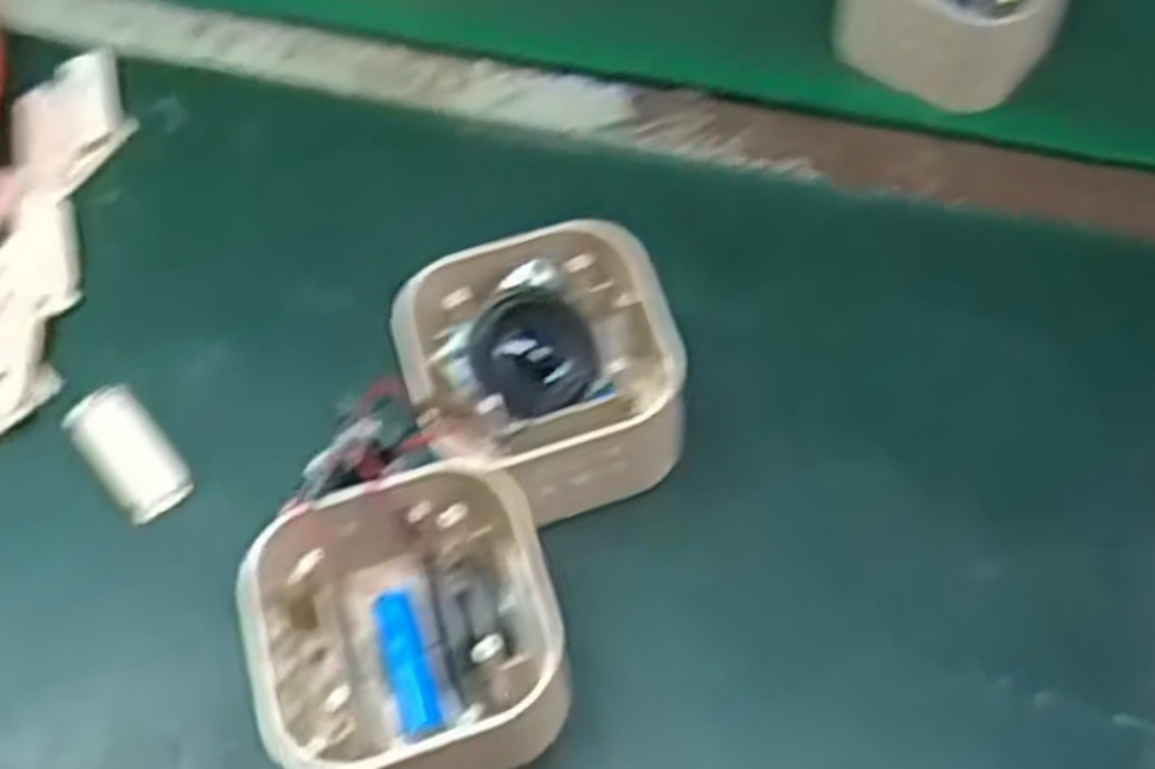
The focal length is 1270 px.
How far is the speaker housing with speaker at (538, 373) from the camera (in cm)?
46.0
